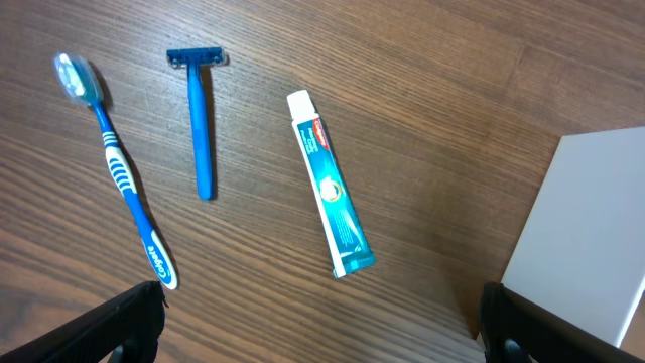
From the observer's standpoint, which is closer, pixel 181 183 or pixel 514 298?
pixel 514 298

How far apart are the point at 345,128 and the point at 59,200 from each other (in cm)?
22.7

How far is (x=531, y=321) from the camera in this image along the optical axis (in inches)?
2.83

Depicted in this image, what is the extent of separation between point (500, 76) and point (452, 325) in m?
0.206

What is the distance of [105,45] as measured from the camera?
0.245 m

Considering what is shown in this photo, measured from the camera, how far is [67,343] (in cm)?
6.1

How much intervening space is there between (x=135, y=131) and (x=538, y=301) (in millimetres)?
317

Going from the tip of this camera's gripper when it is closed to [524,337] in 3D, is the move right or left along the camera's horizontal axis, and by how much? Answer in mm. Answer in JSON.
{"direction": "right", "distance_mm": 47}

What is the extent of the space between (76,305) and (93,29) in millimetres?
213

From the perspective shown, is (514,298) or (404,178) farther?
(404,178)

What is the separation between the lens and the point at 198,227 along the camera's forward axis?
256 millimetres

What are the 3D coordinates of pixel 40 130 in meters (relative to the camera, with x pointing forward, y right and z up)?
(0.246, -0.215, 0.040)

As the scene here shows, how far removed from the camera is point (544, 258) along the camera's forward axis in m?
0.232

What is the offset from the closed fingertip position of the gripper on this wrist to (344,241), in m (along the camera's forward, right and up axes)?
(0.155, 0.017, -0.011)

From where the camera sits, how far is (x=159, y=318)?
0.095m

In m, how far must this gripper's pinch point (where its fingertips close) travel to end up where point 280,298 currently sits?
0.180

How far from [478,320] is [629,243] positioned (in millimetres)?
128

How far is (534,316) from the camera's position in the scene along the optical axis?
2.82 inches

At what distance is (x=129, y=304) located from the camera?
0.079 m

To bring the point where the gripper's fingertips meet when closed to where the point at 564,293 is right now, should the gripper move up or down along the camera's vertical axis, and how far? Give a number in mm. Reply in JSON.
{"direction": "down", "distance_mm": 36}

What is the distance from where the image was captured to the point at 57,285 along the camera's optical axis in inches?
9.97

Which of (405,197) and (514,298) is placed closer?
(514,298)

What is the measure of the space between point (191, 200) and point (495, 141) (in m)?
0.245

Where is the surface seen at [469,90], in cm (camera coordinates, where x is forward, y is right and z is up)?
(25.9, 11.6, 7.4)

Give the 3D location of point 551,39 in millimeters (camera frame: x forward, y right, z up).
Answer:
(260, 184, 115)
